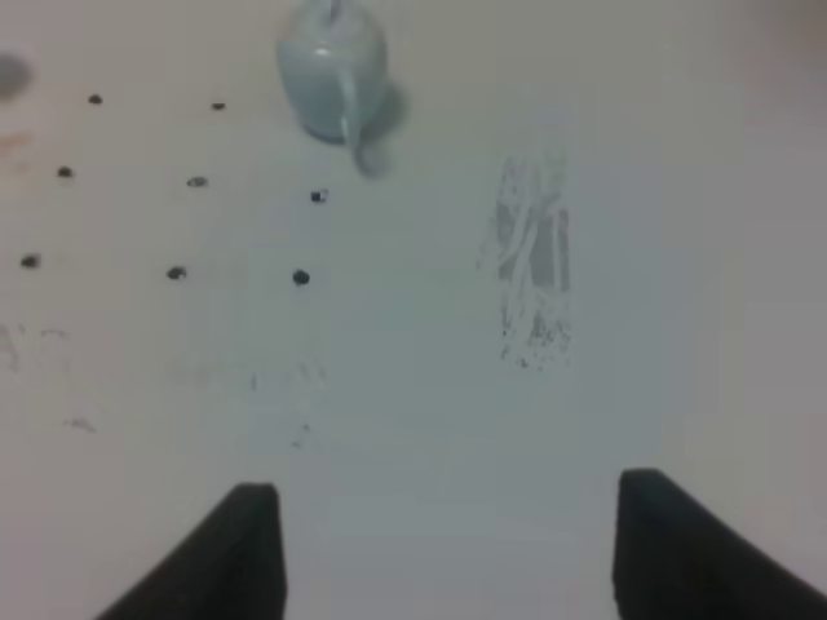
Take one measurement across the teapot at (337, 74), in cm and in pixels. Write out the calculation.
Real span ≈ 6.8 cm
Endpoints: (281, 74), (388, 74)
Span in the image = 388 − 281 = 107 px
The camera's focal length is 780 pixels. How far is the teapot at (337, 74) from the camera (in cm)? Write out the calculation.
Distance from the camera = focal length × real span ÷ span in the image = 780 × 6.8 ÷ 107 = 49.6 cm
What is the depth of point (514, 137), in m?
0.532
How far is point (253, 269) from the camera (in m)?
0.459
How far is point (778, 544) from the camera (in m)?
0.357
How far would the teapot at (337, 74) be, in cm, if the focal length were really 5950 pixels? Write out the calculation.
Distance from the camera = focal length × real span ÷ span in the image = 5950 × 6.8 ÷ 107 = 378.1 cm
